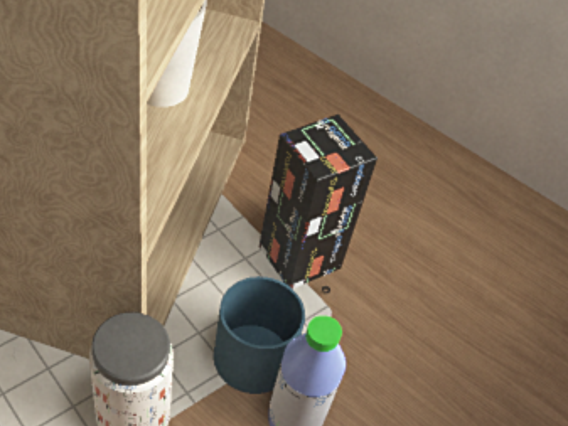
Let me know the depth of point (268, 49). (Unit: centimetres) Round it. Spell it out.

one hundred twenty-two centimetres

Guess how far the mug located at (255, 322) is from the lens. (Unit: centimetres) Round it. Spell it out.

eighty-nine centimetres

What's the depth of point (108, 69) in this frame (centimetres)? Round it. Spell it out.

fifty-two centimetres

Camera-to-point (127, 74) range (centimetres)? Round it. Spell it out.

fifty-two centimetres

